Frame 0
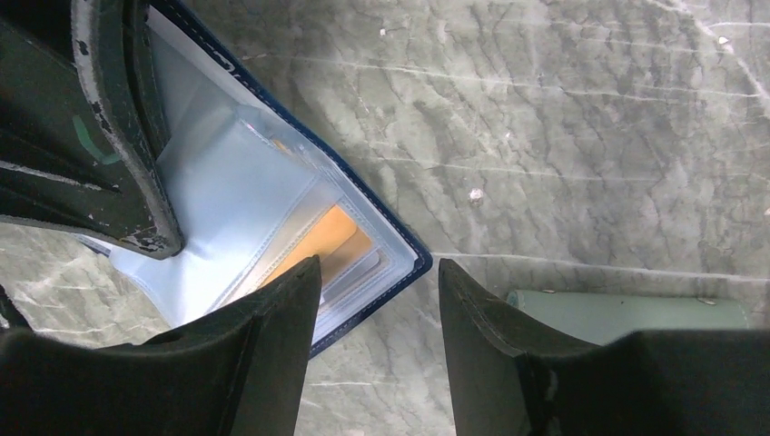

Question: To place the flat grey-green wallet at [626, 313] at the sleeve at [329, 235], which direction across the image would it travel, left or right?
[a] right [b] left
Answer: [b]

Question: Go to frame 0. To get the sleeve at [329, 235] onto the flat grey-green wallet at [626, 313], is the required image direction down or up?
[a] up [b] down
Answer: [b]

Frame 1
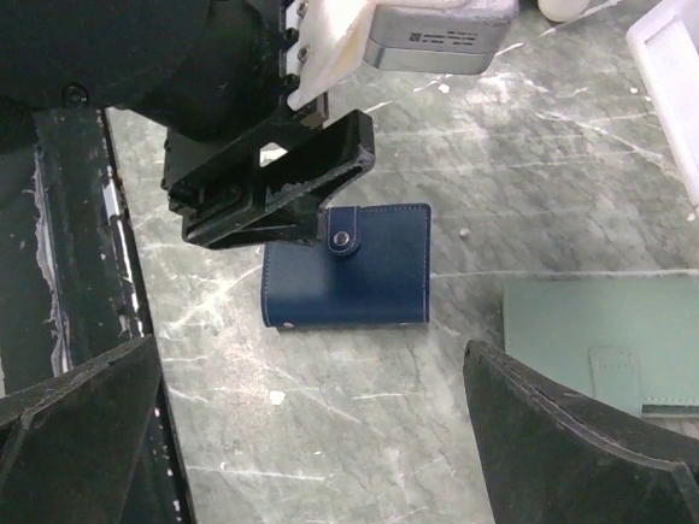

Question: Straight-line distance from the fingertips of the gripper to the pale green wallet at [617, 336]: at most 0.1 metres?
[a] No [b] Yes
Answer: [a]

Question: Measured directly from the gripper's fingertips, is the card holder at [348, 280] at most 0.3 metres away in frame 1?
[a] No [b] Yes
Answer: [b]

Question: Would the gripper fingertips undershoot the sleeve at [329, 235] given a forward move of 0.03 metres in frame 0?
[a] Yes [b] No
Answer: [b]

